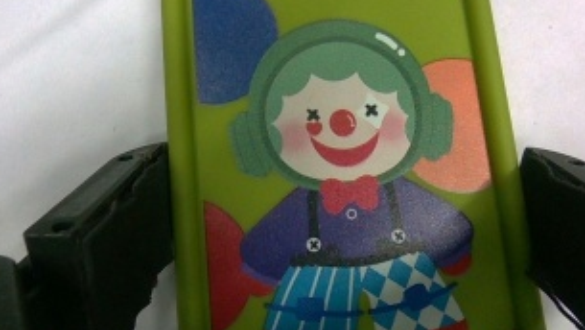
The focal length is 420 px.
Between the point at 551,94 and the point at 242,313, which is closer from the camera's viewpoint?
the point at 242,313

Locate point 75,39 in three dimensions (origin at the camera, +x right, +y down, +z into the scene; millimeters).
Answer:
(-55, -32, 107)

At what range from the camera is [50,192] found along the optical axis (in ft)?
0.335

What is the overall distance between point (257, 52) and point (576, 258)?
2.78 inches

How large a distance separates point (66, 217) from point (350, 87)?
0.199 feet

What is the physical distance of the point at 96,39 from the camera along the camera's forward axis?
107 millimetres

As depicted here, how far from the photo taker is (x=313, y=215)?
0.089 metres

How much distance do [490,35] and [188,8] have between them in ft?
0.222

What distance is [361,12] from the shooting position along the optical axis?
95mm

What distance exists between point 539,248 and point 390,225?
1.14 inches

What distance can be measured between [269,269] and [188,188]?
23 millimetres

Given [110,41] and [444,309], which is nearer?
[444,309]

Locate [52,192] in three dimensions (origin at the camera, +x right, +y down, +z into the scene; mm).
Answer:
(-58, 7, 102)

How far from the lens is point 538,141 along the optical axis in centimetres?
10.1

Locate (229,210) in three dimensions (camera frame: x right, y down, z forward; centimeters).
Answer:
(-1.3, 0.9, 8.4)

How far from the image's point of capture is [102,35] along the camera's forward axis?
0.350 feet

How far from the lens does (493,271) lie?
0.082 meters

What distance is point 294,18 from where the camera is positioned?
0.095 meters

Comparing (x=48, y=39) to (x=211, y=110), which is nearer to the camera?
(x=211, y=110)

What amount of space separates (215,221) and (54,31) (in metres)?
0.069

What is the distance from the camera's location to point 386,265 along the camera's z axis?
88 mm
